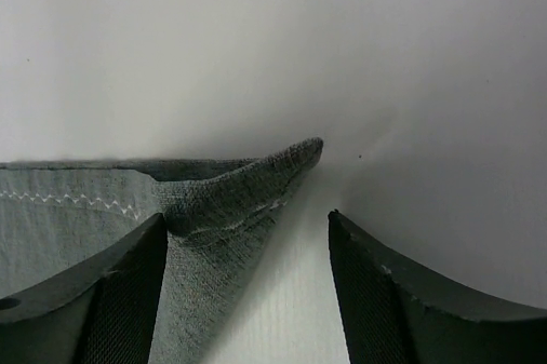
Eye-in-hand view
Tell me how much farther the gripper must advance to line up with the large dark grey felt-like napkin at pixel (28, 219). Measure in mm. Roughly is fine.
106 millimeters
